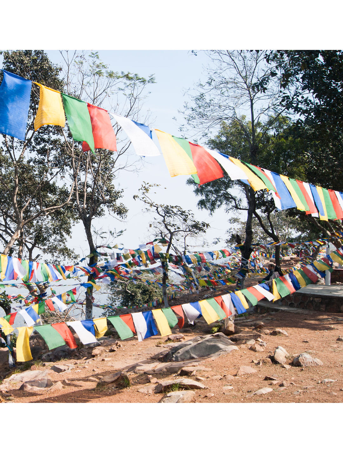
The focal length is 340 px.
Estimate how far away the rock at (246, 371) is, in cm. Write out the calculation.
Opposite edges: (236, 375), (256, 369)
Physical size ≈ 34.3 cm
Size in pixels = √((256 - 236)² + (375 - 369)²) = 21 px
Distance = focal length × physical size / size in pixels = 340 × 34.3 / 21 = 555.3 cm
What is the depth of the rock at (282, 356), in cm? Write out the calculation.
Opposite edges: (284, 348), (276, 362)
Physical size ≈ 27.9 cm
Size in pixels = √((284 - 276)² + (362 - 348)²) = 16 px
Distance = focal length × physical size / size in pixels = 340 × 27.9 / 16 = 592.9 cm
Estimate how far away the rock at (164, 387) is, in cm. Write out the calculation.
Opposite edges: (153, 392), (176, 379)
Physical size ≈ 39.6 cm
Size in pixels = √((176 - 153)² + (392 - 379)²) = 26 px
Distance = focal length × physical size / size in pixels = 340 × 39.6 / 26 = 517.8 cm
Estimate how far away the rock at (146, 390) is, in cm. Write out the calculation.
Opposite edges: (137, 390), (155, 385)
Physical size ≈ 30.6 cm
Size in pixels = √((155 - 137)² + (390 - 385)²) = 19 px
Distance = focal length × physical size / size in pixels = 340 × 30.6 / 19 = 547.6 cm
